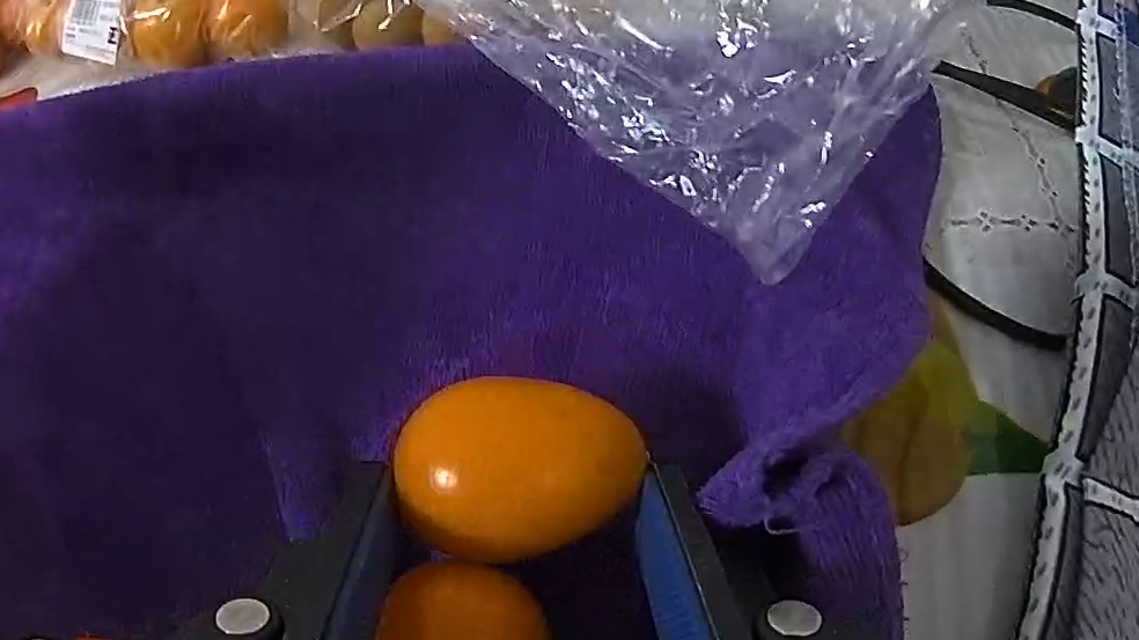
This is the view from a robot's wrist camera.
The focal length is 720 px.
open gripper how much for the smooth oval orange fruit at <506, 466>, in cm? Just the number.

4.1

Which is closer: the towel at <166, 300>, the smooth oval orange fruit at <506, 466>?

smooth oval orange fruit

